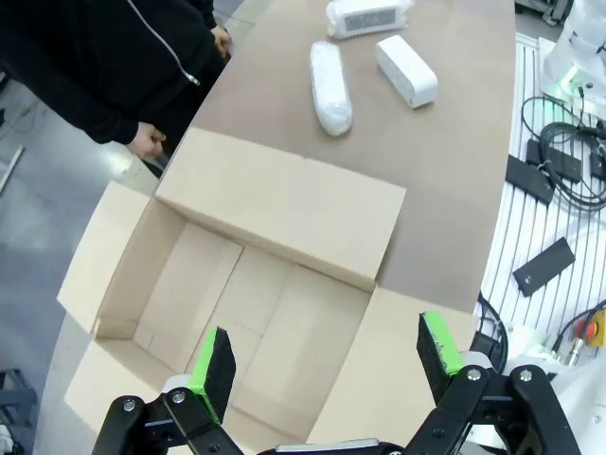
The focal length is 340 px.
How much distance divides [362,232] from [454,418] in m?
0.338

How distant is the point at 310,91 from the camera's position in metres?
0.618

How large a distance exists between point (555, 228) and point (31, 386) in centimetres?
263.6

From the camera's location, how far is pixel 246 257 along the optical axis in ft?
1.764

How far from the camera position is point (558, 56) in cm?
61.6

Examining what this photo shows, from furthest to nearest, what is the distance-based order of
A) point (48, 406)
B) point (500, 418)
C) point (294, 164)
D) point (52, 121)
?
1. point (52, 121)
2. point (48, 406)
3. point (294, 164)
4. point (500, 418)

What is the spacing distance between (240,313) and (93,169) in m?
1.936

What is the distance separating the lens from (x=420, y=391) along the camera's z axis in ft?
1.055

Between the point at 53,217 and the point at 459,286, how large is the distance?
7.712 ft

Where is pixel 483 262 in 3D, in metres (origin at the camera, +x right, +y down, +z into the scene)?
(0.275, 0.046, 0.471)

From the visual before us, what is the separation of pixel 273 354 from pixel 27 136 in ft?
10.314

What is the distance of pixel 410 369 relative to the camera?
13.23 inches

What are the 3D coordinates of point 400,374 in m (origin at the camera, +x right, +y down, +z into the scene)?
(0.106, 0.155, 0.340)

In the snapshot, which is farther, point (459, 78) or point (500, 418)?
point (459, 78)

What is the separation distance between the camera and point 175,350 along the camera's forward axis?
515 mm

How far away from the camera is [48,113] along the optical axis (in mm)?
2273

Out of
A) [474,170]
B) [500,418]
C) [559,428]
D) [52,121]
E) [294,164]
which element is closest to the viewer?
[559,428]

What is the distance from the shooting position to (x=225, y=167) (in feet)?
1.539

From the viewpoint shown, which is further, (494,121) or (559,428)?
(494,121)

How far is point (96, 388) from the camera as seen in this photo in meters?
0.403

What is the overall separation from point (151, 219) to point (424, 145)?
462mm

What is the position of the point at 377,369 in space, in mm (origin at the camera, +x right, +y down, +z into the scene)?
(83, 153, 355)

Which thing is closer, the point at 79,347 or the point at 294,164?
the point at 294,164
